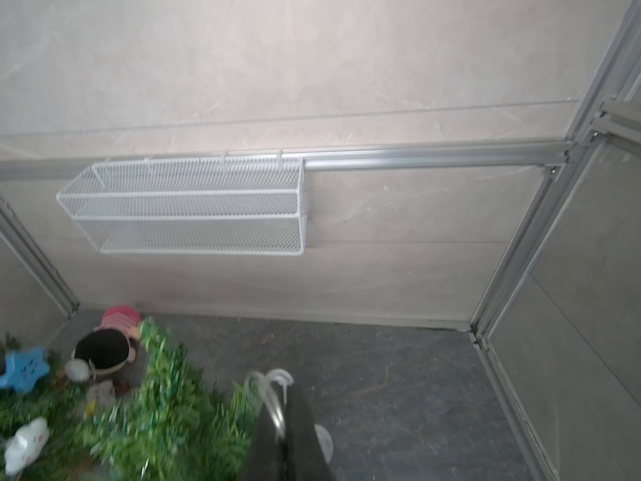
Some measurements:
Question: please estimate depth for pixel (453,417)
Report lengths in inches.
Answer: approximately 22.4 inches

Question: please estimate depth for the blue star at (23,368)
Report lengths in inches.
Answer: approximately 13.0 inches

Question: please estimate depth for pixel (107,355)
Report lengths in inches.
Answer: approximately 22.2 inches

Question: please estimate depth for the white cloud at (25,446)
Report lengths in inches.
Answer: approximately 11.7 inches

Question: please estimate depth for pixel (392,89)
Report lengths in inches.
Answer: approximately 16.9 inches

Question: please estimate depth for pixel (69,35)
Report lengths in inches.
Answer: approximately 15.2 inches

